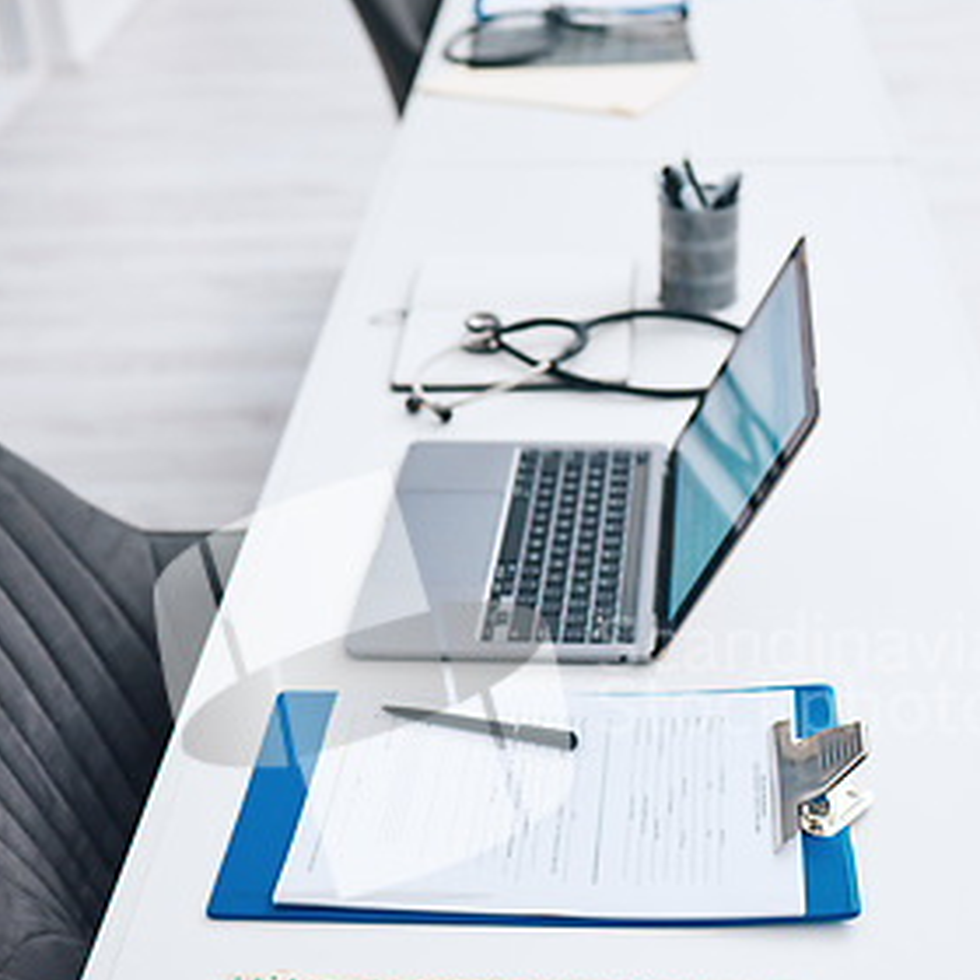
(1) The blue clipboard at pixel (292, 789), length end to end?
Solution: Around 0.31 m.
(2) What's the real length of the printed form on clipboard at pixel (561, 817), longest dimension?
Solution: Around 0.27 m.
